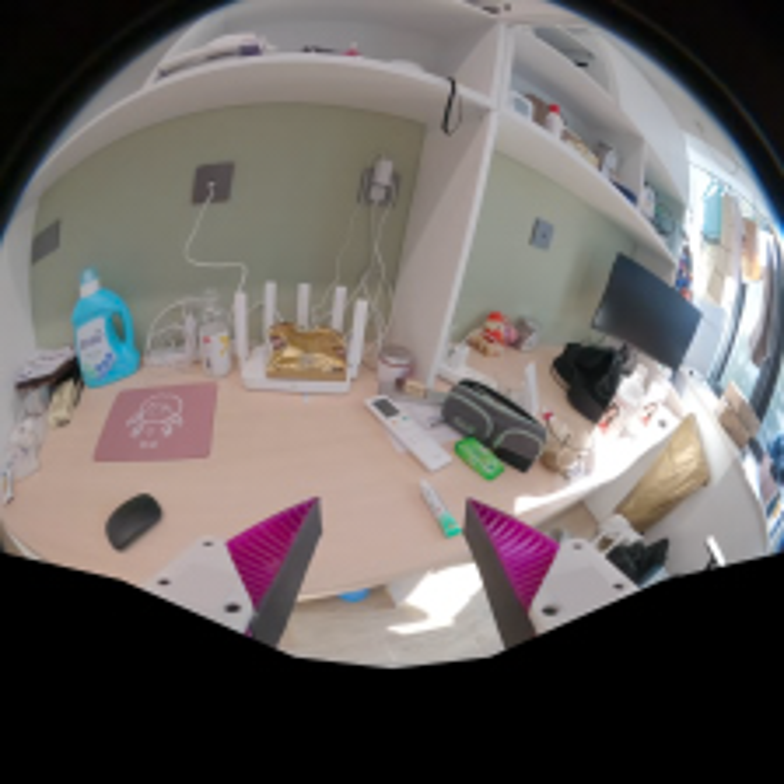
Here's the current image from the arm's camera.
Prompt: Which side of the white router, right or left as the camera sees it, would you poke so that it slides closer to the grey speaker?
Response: left

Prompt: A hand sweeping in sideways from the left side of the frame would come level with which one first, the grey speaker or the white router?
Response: the white router

